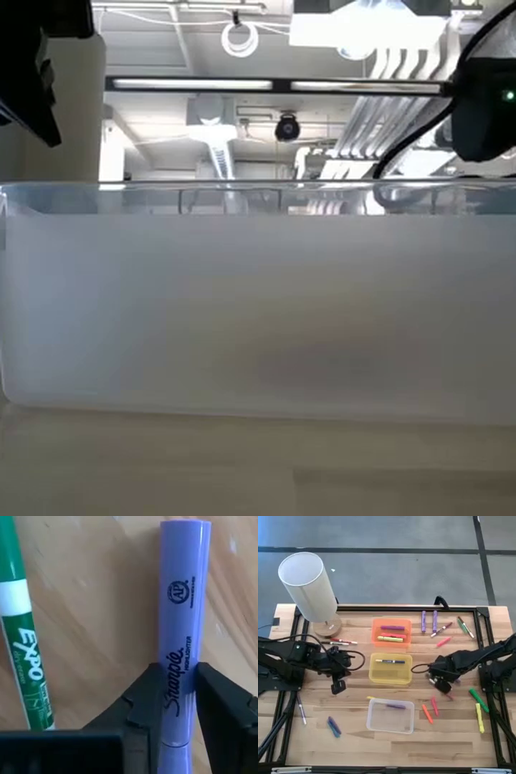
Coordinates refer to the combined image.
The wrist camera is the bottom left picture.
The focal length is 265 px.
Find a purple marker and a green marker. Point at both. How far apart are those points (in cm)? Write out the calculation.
Purple marker: at (182, 603), depth ~ 8.8 cm
Green marker: at (11, 596), depth ~ 8.3 cm
Difference across the image ~ 5.4 cm
Depth difference = 8.8 - 8.3 = 0.5 cm
Total distance = sqrt(difference across the image**2 + depth difference**2) = sqrt(5.4**2 + 0.5**2) = 5.4 cm
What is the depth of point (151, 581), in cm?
10.1
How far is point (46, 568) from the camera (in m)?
0.092
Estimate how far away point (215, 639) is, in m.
0.114
